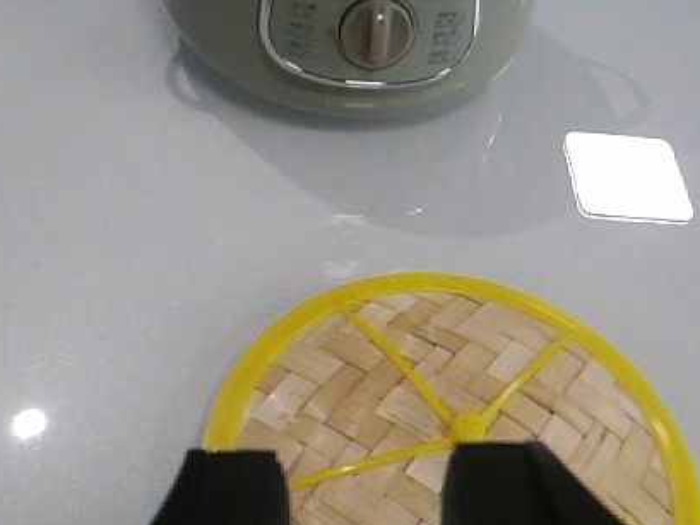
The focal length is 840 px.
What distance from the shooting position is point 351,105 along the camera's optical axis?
49.9 centimetres

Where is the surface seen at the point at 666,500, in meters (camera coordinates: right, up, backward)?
(0.138, -0.104, -0.366)

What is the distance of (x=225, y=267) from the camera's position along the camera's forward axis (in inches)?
17.64

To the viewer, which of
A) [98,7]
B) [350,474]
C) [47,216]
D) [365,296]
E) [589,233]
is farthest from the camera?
[98,7]

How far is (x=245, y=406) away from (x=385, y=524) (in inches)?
3.26

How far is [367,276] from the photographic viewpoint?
1.496 ft

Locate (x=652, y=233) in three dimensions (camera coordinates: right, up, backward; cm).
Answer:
(18.1, 1.7, -50.4)

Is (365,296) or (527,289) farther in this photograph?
(527,289)

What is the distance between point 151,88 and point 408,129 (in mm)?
164

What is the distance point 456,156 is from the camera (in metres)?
0.530

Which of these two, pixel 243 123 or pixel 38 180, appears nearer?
pixel 38 180

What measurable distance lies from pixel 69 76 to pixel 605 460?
0.389m

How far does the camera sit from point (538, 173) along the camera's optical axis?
0.528m

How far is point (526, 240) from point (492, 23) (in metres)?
0.127

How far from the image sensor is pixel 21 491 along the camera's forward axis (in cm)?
35.4

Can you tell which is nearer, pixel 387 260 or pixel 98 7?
pixel 387 260

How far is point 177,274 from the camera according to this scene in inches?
17.34

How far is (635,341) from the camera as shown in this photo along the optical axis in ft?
1.473

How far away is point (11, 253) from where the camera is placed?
1.432 feet

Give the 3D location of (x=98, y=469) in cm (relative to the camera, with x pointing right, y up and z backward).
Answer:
(-10.9, -8.9, -36.4)

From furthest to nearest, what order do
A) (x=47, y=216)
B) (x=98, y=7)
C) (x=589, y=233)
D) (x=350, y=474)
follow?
(x=98, y=7) → (x=589, y=233) → (x=47, y=216) → (x=350, y=474)

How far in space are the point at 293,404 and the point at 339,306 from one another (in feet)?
0.211

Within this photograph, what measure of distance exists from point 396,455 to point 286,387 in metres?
0.061
